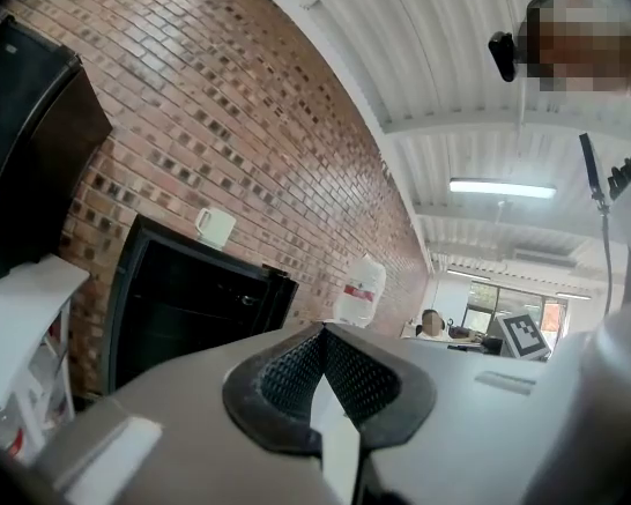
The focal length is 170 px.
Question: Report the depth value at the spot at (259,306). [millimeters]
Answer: 468 millimeters

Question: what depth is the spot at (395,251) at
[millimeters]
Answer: 2231 millimeters

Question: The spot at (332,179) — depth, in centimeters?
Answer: 111.7 centimeters

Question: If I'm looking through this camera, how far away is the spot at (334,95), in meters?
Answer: 0.961 meters

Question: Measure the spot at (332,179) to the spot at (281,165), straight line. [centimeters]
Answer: 40.9 centimeters

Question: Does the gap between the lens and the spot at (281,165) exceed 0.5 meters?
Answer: Yes

